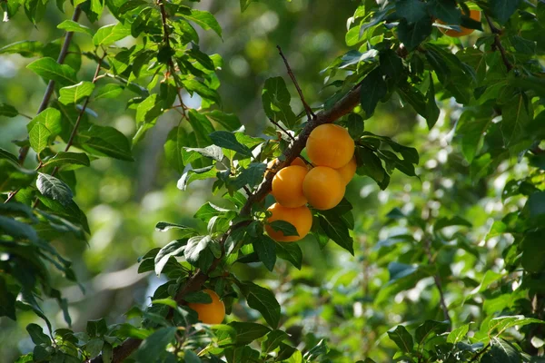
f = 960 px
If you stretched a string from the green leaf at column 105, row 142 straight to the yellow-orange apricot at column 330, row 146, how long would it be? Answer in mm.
217

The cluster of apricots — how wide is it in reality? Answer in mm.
49

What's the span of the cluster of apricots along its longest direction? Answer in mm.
82

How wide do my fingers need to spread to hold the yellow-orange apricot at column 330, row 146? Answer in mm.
30

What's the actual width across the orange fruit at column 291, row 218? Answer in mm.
30

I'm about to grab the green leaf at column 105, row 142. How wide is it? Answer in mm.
23

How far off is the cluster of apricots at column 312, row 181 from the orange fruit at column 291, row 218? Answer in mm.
36

